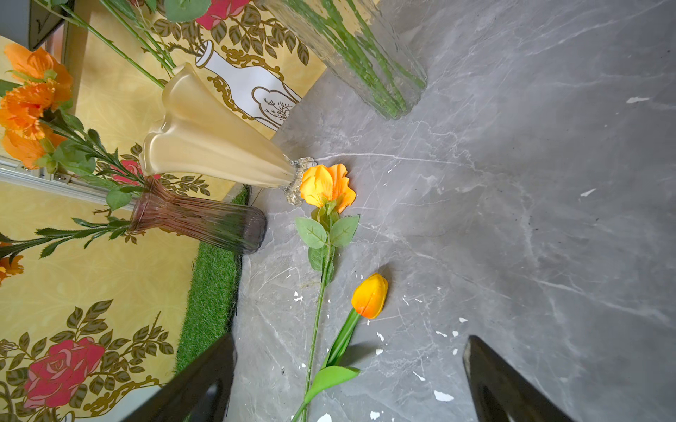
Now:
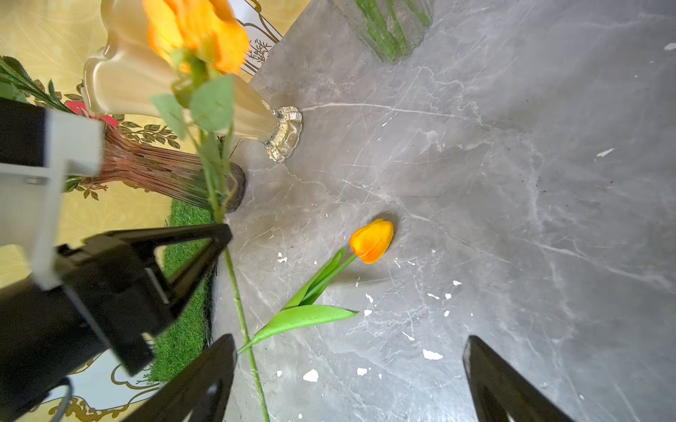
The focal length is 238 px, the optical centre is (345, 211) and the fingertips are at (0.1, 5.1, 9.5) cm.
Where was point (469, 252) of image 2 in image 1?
[473, 289]
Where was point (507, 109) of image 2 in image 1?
[497, 156]
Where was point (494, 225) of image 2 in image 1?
[493, 262]
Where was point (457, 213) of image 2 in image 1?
[459, 251]
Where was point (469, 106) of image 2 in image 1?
[463, 154]
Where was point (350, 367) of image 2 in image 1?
[363, 410]
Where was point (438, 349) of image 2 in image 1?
[449, 390]
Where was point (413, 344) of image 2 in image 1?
[424, 385]
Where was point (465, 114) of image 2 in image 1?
[460, 161]
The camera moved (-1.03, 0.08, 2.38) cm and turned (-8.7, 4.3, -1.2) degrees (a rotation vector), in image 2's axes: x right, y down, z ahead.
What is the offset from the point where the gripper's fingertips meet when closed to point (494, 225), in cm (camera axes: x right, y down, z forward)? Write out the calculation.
Match in image 1: (493, 262)
Lens distortion: small
Corrected for the turn = (493, 262) rotated by (8.7, -4.3, 1.2) degrees = (466, 226)
Shift in x = 466 - 494 = -28 px
Pixels from centre = 466 - 345 = 121 px
Depth = (focal length * move right - pixels from centre * move ahead) / shift = (238 * (-1.03) - 121 * 2.38) / (-28) = (-245.14 - 287.98) / (-28) = -533.12 / (-28) = 19.0 cm
Right of the camera = (x - centre x) * depth / focal length = (494 - 345) * 19.0 / 238 = 11.9 cm
Down from the camera = (y - centre y) * depth / focal length = (225 - 211) * 19.0 / 238 = 1.1 cm
Offset = (right, down, depth) - fingertips = (11.9, 1.1, 19.0) - (0.1, 5.1, 9.5) = (11.8, -4.0, 9.5) cm
Is that point where the fingertips would close? no
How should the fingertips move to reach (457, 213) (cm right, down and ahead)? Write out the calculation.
Match in image 1: (459, 251)
Lens distortion: small
Corrected for the turn = (459, 251) rotated by (8.7, -4.3, 1.2) degrees = (436, 216)
Shift in x = 436 - 457 = -21 px
Pixels from centre = 436 - 345 = 91 px
Depth = (focal length * move right - pixels from centre * move ahead) / shift = (238 * (-1.03) - 91 * 2.38) / (-21) = (-245.14 - 216.58) / (-21) = -461.72 / (-21) = 22.0 cm
Right of the camera = (x - centre x) * depth / focal length = (457 - 345) * 22.0 / 238 = 10.4 cm
Down from the camera = (y - centre y) * depth / focal length = (213 - 211) * 22.0 / 238 = 0.2 cm
Offset = (right, down, depth) - fingertips = (10.4, 0.2, 22.0) - (0.1, 5.1, 9.5) = (10.3, -4.9, 12.5) cm
Is that point where the fingertips would close? no
